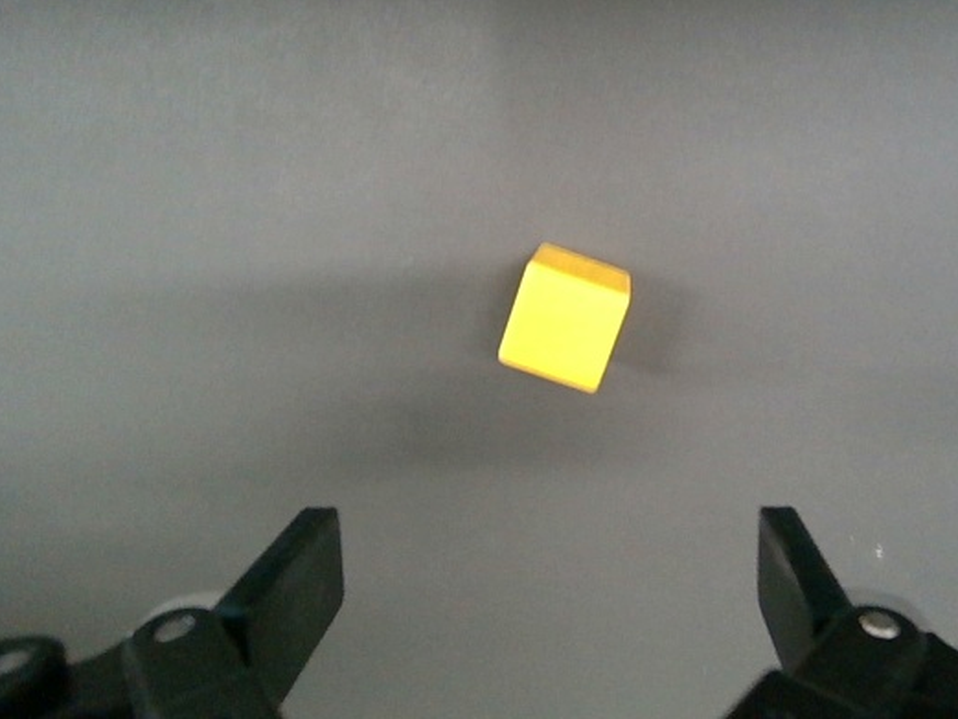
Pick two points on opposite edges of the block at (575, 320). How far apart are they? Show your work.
Real size ≈ 5.1 cm
Edge pixels: (514, 300), (619, 335)
Apparent size = √((619 − 514)² + (335 − 300)²) = 111 px
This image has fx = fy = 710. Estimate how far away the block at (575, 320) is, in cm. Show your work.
Distance = focal length × real size / apparent size = 710 × 5.1 / 111 = 32.6 cm
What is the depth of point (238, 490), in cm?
41.1
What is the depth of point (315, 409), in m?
0.397
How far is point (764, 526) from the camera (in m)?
0.143
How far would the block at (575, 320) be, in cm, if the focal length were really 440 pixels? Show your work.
Distance = focal length × real size / apparent size = 440 × 5.1 / 111 = 20.2 cm
